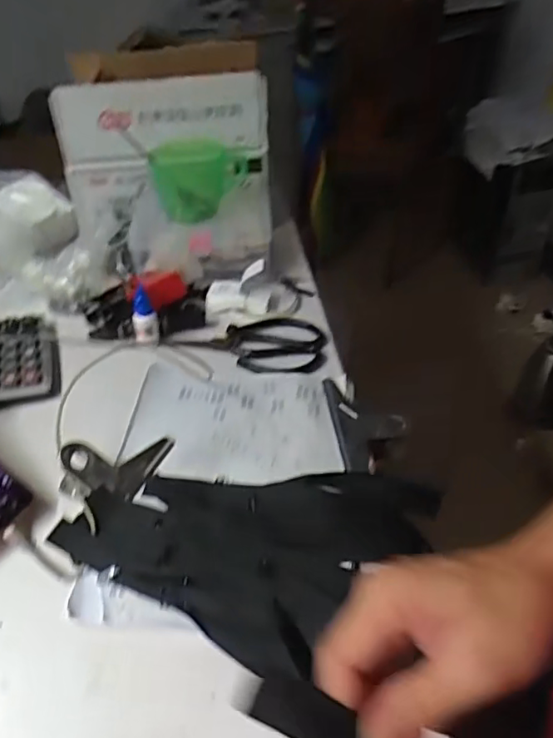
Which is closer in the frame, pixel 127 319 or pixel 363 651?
pixel 363 651

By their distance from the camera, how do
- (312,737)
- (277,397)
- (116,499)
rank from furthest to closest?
(277,397), (116,499), (312,737)

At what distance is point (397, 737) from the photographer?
0.23 meters

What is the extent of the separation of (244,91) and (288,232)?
0.18 metres

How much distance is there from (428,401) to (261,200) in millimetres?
1488

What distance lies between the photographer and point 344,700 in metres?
0.24

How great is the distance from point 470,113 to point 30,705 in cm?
232.7

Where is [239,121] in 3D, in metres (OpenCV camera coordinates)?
(-0.051, -0.303, 0.793)

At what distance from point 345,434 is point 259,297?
10.63 inches

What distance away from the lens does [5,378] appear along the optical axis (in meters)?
0.60

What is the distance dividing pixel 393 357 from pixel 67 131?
5.317 ft

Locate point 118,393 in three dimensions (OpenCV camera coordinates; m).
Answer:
(-0.167, 0.028, 0.604)

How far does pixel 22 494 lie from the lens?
0.47m

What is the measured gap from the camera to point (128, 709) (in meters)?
0.35

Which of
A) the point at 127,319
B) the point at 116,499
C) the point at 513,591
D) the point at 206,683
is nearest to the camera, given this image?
the point at 513,591

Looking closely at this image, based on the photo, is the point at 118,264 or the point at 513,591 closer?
the point at 513,591

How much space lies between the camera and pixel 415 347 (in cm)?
218.7

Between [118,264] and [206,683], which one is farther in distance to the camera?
[118,264]

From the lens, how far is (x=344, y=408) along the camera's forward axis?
0.58m

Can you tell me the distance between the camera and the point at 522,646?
24.4cm

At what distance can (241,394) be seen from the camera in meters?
0.59

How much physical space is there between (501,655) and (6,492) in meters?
0.40

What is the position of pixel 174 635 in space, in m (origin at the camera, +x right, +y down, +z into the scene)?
(-0.073, 0.191, 0.387)
